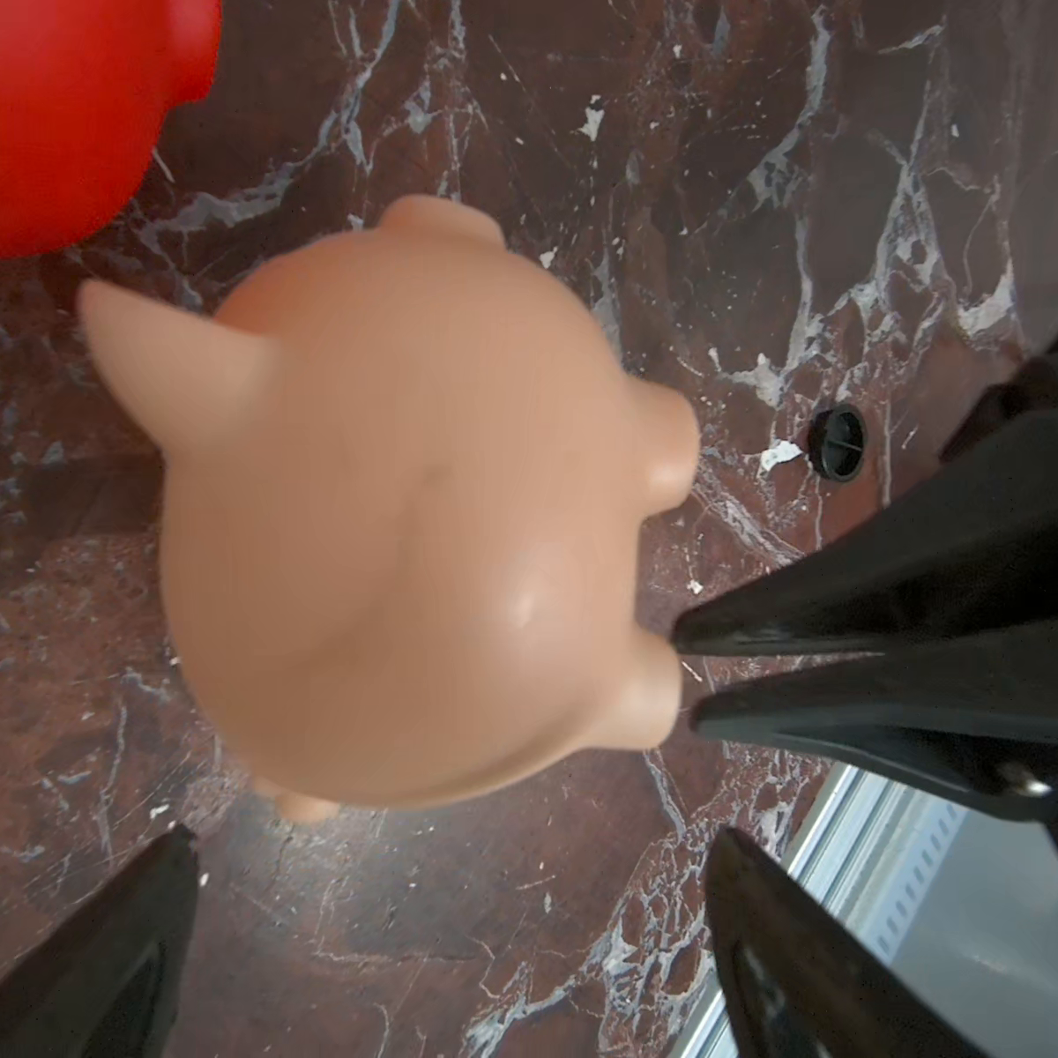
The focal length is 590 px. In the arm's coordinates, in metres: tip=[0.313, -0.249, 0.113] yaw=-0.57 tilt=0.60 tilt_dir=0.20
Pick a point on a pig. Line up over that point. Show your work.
Pig: at (401, 515)
Going straight down, the gripper lands at: (305, 680)
Offset right in the picture ~ -0.006 m (measured parallel to the ground, though from here the point appears right of the landing spot)
Offset up in the picture ~ 0.052 m
Picture right, in the arm's axes = (cos(yaw), sin(yaw)) = (cos(-0.57), sin(-0.57)) = (0.842, -0.540)
Picture up, in the arm's axes = (-sin(yaw), cos(yaw)) = (0.540, 0.842)
Move = offset right * picture right + offset up * picture up = -0.006 * (0.842, -0.540) + 0.052 * (0.540, 0.842) = (0.023, 0.047) m
Target = tip + move = (0.313, -0.249) + (0.023, 0.047) = (0.336, -0.202) m
Distance to move = sqrt(0.023**2 + 0.047**2) = 0.052 m
Lined up to begin with (within 0.02 m)? 0.052 >= 0.02, so no
